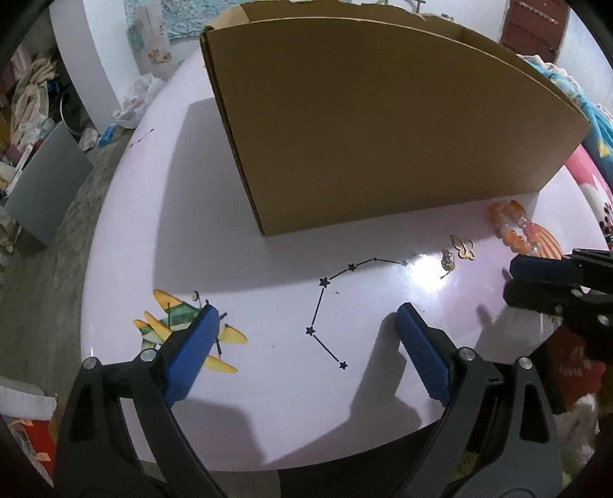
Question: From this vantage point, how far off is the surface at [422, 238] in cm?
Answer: 13.9 centimeters

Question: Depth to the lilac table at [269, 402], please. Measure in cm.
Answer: 9.7 centimeters

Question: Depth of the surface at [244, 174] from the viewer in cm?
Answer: 9.1 centimeters

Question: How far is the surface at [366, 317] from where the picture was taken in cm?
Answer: 11.7 centimeters

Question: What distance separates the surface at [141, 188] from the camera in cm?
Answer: 16.1 centimeters

